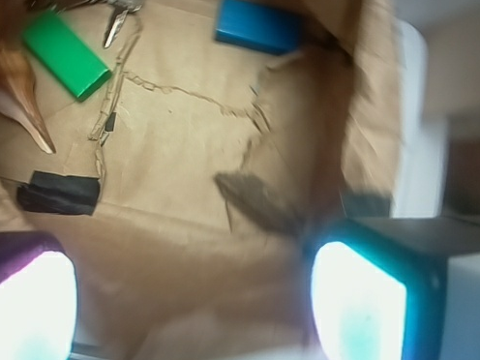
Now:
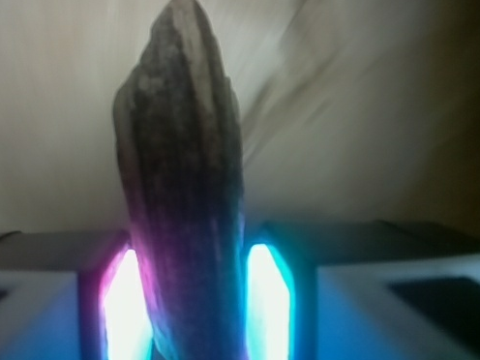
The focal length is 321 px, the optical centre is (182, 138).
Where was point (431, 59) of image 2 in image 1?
[312, 112]
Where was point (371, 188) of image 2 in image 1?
[303, 167]
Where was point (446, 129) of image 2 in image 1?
[327, 137]
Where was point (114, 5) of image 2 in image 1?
[190, 117]
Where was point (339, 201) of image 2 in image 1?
[292, 175]
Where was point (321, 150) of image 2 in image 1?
[279, 156]
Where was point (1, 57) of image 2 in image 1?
[150, 144]
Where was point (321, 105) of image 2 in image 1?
[275, 139]
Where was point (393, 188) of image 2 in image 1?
[312, 165]
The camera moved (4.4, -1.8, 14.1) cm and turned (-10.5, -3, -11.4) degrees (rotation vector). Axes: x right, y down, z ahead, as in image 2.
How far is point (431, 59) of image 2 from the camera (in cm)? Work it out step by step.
In image 1: (312, 112)
Lens distortion: too large to triangulate
Estimated depth ≈ 8.9 cm
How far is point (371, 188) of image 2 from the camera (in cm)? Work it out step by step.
In image 1: (303, 167)
Lens distortion: too large to triangulate
Estimated depth ≈ 9.6 cm
